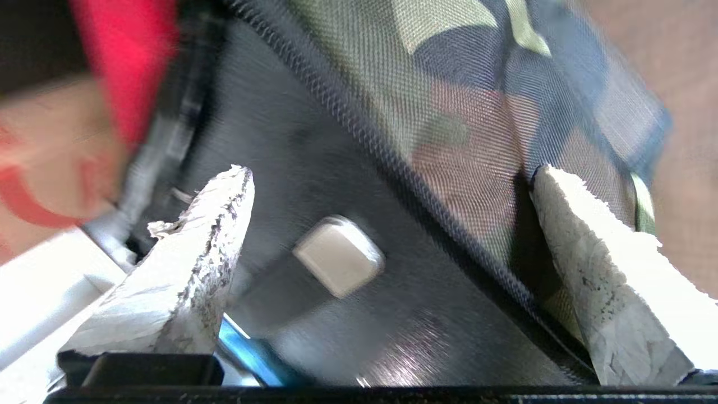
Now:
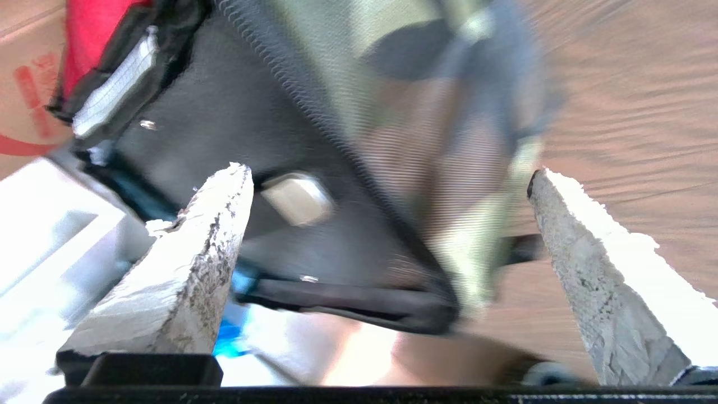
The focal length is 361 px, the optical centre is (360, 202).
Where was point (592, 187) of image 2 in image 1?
hidden
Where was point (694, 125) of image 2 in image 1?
[701, 264]
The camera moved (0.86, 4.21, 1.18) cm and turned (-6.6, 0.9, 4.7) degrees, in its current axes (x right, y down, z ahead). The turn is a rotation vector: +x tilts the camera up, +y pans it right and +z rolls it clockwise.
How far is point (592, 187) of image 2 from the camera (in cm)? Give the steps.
In image 1: hidden, so can't triangulate
Estimated depth: about 27.9 cm
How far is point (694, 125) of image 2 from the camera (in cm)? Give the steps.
In image 1: (701, 264)
Lens distortion: small
With the camera's turn undone = (701, 264) rotated by (6.6, -0.9, -4.7) degrees = (690, 194)
Parallax in y = 194 - 125 = 69 px
Pixels from centre = 194 - 202 = -8 px
Depth = (focal length * move down - pixels from centre * move ahead) / parallax = (361 * 4.21 - (-8) * 1.18) / 69 = (1519.81 - (-9.44)) / 69 = 1529.25 / 69 = 22.2 cm
